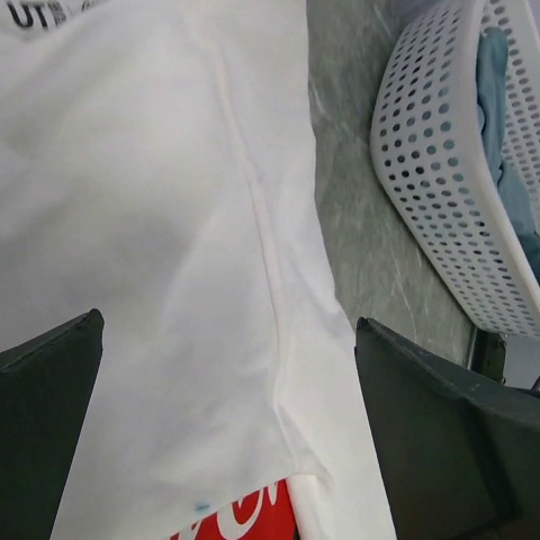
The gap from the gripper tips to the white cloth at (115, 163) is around 9.3 cm.
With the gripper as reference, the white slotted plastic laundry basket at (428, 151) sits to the right.
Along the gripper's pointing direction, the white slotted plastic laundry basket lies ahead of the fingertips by 17.6 cm.
